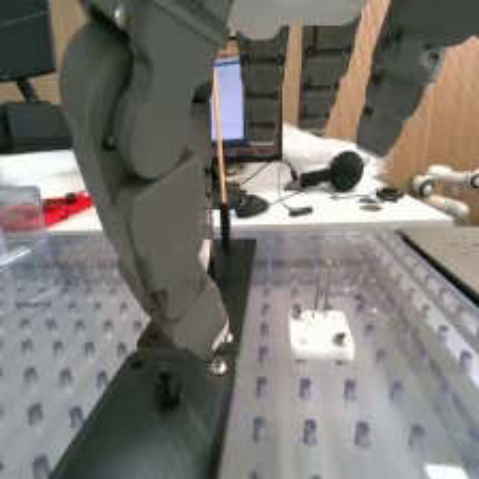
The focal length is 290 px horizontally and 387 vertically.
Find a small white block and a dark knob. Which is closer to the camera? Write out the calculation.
Small white block: pixel (319, 334), depth ~ 18.9 cm
Dark knob: pixel (167, 390), depth ~ 14.5 cm
Comparison: 14.5 < 18.9
Answer: dark knob
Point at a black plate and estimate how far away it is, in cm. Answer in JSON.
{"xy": [161, 418], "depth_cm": 14.0}
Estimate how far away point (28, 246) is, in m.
0.389
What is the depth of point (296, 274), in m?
0.284
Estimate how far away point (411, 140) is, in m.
2.308
